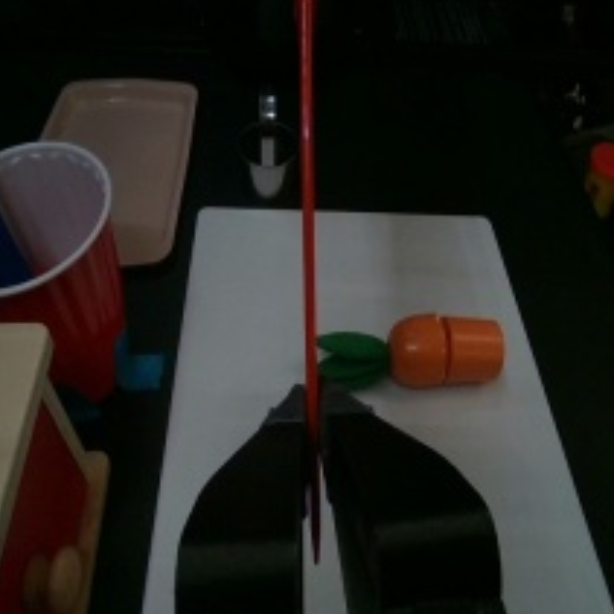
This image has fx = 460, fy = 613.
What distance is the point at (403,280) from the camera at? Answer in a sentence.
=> Seen from the camera, the point at (403,280) lies at a depth of 39.3 centimeters.
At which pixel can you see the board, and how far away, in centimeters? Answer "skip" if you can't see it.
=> (536,519), 29.6 centimeters
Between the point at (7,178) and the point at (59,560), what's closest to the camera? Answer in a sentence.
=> In the comparison between the point at (7,178) and the point at (59,560), the closer to the camera is the point at (59,560).
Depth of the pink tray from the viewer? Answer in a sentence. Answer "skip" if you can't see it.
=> The estimated depth of the pink tray from the camera is 48.6 centimeters.
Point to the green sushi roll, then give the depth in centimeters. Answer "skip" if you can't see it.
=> skip
